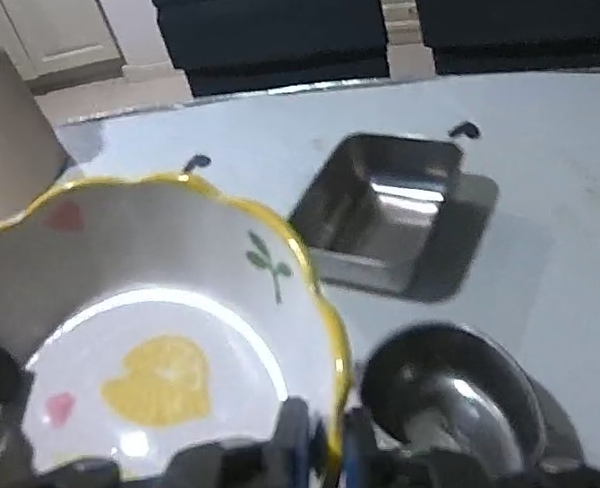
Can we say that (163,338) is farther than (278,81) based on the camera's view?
No

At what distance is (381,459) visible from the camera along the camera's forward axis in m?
0.100

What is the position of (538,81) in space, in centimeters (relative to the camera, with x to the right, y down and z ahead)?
(23.4, -16.3, 61.5)

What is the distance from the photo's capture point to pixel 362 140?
543 mm

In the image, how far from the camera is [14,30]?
266.3cm

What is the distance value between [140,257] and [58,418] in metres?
0.054

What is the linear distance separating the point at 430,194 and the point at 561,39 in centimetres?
57.6

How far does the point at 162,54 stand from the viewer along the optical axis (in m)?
2.563

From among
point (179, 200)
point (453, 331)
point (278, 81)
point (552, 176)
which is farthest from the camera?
point (278, 81)

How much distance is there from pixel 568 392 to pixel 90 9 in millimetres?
2605

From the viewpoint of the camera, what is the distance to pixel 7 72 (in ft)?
2.106

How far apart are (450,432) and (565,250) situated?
0.553 ft

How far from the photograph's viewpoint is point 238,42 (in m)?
1.102

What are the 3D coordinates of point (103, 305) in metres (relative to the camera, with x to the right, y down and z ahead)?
(-0.061, 0.019, 0.199)

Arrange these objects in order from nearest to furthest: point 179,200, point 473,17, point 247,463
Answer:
point 247,463 < point 179,200 < point 473,17

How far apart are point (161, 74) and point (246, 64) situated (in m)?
1.624

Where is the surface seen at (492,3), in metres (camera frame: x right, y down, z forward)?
(0.286, -0.366, 0.930)

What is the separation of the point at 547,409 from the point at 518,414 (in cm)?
3.6

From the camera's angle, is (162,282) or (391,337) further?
(391,337)

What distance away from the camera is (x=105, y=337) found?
0.636ft

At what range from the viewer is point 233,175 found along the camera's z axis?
0.628 meters

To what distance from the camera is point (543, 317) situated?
0.424 meters

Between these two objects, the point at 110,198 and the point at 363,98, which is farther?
the point at 363,98
